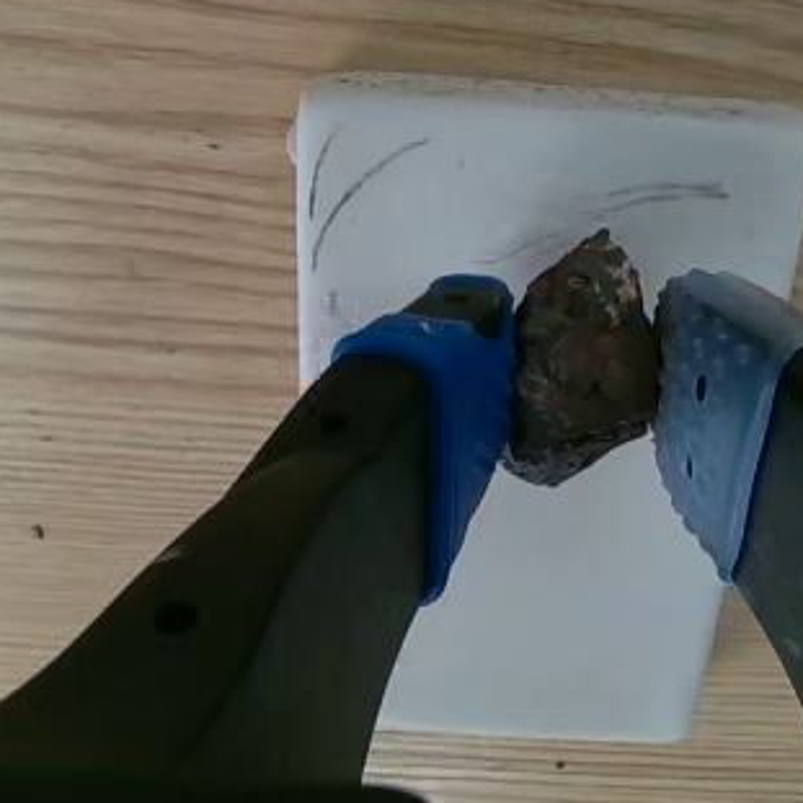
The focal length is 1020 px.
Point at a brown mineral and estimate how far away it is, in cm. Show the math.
Pixel: (582, 355)
Endpoints: (516, 353), (660, 365)
Span in pixels = √((660 − 516)² + (365 − 353)²) = 144 px
Physical span ≈ 1.9 cm
Distance from the camera = focal length × physical span / span in pixels = 1020 × 1.9 / 144 = 13.5 cm
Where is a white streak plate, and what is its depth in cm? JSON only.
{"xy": [509, 166], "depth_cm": 11.9}
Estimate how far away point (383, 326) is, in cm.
12.0
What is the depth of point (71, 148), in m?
0.13
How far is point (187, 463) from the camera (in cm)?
15.0
